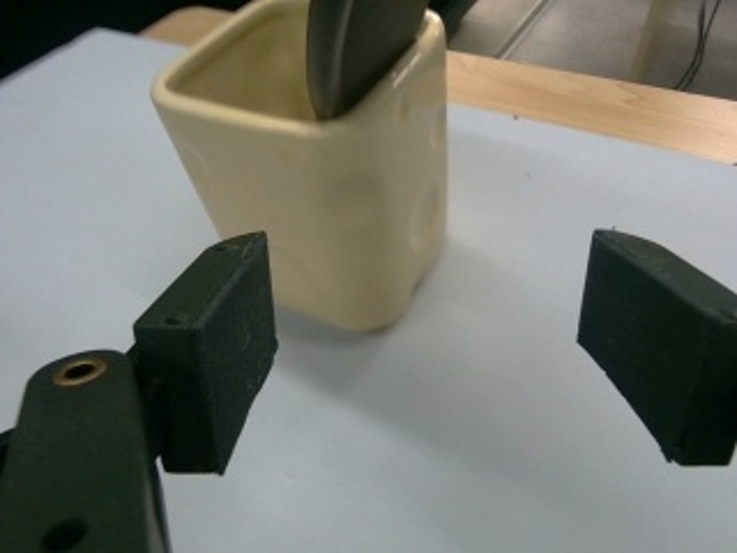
Prompt: Determine whether pixel (x=86, y=411) is positioned at a distance of less than 5 inches from the camera. True or false?
Response: true

Prompt: How far is pixel (x=507, y=461) away from pixel (x=86, y=411)? Reply in plain English.
Response: Around 6.3 inches, point to point.

Prompt: Give the depth of pixel (x=517, y=127) relative to the camera. Reply in plain English.
Response: 12.3 inches from the camera.

Prompt: In this picture, how far from the camera is pixel (x=67, y=236)? Reply in plain English.
Response: That's 11.7 inches.

Prompt: camera to pixel (x=507, y=461) distance pls
Reply in plain English.
Response: The camera is 7.3 inches from pixel (x=507, y=461).

Prompt: Pixel (x=67, y=236) is how far from pixel (x=673, y=448)? Reply in plain English.
Response: 12.5 inches or so.

Prompt: Pixel (x=153, y=388) to pixel (x=517, y=127), how far? Reply in plain English.
Response: It's about 11.4 inches.

